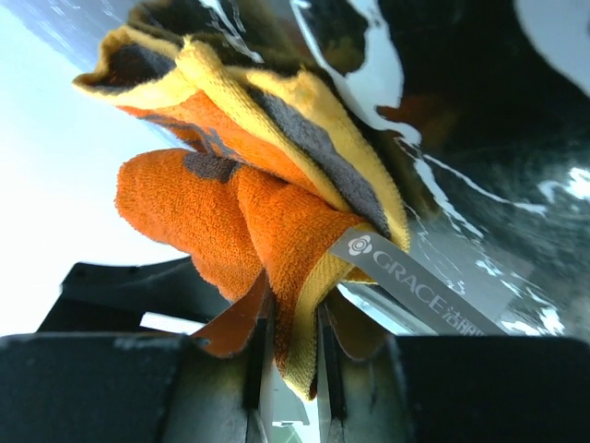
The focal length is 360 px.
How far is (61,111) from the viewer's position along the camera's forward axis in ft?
2.003

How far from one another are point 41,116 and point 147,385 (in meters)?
0.732

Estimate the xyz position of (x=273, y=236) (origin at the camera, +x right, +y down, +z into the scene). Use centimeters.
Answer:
(-0.8, 0.4, 11.7)

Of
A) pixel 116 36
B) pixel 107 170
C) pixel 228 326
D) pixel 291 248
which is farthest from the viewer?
pixel 107 170

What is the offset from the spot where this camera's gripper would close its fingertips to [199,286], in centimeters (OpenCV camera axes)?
(-5.6, 1.6, 6.0)

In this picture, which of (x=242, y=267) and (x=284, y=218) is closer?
(x=284, y=218)

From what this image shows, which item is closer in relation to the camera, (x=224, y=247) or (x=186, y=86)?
(x=186, y=86)

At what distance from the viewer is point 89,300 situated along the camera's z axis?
217 mm

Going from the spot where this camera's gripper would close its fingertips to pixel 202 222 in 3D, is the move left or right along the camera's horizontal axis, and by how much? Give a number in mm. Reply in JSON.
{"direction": "left", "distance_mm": 38}

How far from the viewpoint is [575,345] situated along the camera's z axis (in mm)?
34

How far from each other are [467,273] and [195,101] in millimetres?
107

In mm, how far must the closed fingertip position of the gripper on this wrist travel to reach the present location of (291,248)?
41

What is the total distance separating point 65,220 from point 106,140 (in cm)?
16.6

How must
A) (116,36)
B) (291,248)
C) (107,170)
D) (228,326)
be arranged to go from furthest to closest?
(107,170), (116,36), (291,248), (228,326)

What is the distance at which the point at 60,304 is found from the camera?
0.212 metres

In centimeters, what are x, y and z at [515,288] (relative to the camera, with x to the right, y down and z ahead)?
(6.1, 1.8, 10.0)

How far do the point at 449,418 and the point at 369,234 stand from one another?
78 millimetres

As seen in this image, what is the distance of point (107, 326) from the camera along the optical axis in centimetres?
21.4

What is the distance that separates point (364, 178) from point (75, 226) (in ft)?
2.379

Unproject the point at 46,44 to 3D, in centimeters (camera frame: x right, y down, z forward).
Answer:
(-40.6, -29.0, 57.4)

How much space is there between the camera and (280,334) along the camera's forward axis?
0.371 ft

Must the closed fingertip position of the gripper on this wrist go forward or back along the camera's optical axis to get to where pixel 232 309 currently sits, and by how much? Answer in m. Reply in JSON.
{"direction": "back", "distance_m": 0.053}

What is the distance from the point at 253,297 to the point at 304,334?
19 mm

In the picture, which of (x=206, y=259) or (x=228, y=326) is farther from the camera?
(x=206, y=259)

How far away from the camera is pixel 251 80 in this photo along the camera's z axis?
0.318ft

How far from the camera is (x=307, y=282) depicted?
0.350ft

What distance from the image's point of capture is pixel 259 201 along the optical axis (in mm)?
130
